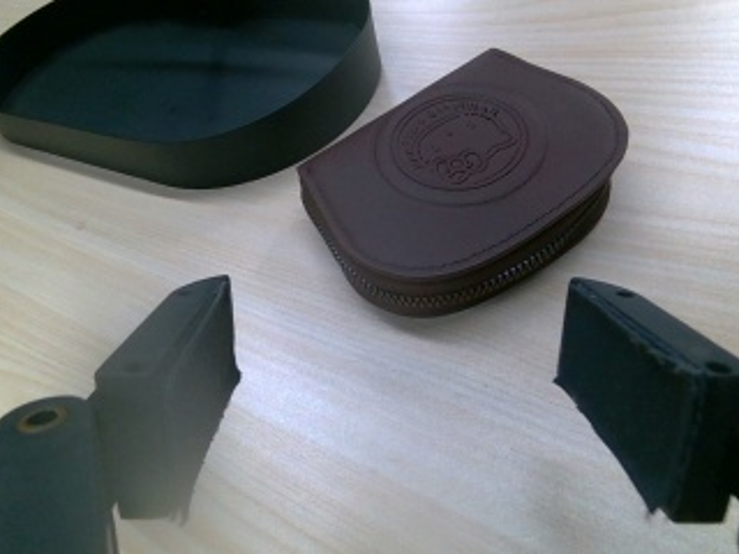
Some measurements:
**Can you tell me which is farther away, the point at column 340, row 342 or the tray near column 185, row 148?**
tray near column 185, row 148

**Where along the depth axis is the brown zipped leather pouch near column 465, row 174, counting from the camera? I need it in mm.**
172

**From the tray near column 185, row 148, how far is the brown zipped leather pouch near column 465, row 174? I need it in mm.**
126

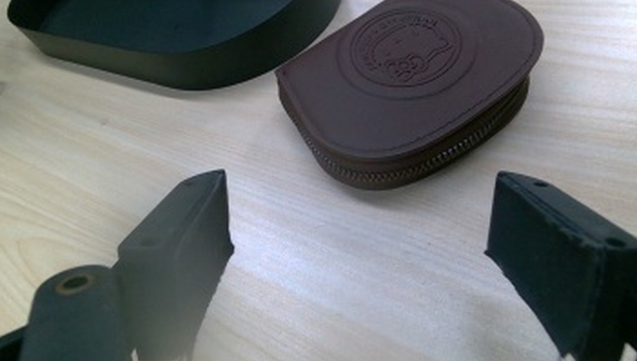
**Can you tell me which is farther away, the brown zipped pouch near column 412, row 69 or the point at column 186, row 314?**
brown zipped pouch near column 412, row 69

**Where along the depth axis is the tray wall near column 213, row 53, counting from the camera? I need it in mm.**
214

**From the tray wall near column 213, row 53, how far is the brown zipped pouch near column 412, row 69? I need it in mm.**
111

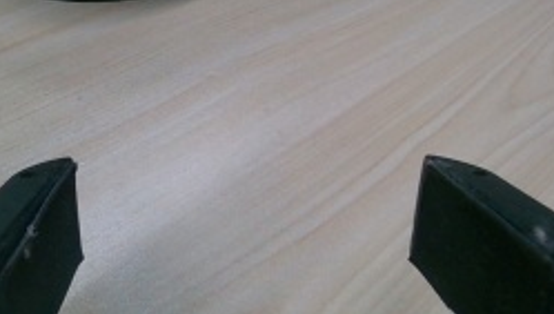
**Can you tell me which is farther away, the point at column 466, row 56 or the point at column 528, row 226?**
point at column 466, row 56

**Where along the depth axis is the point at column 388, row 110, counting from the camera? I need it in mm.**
196

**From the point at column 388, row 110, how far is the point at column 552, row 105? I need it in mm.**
83

